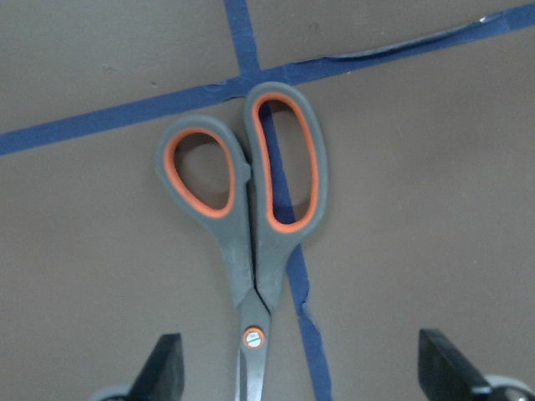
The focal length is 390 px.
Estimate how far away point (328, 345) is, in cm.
20.0
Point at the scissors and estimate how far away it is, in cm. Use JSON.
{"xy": [255, 262], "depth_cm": 18.8}
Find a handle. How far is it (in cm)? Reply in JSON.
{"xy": [279, 238], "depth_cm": 18.1}
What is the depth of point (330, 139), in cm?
18.5
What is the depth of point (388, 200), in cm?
18.9
